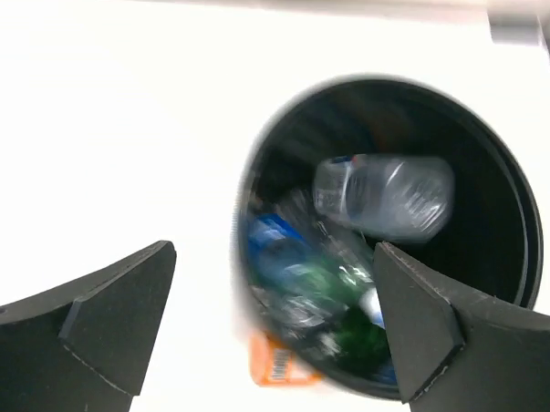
Prompt: if the hand moves 20 cm straight ahead, does it still fall short of the bin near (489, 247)
Yes or no?
Response: No.

Prompt: What's the lateral misalignment of the bin relative to the jaws? In centimetres, please. A rough figure will do.
Response: right 18

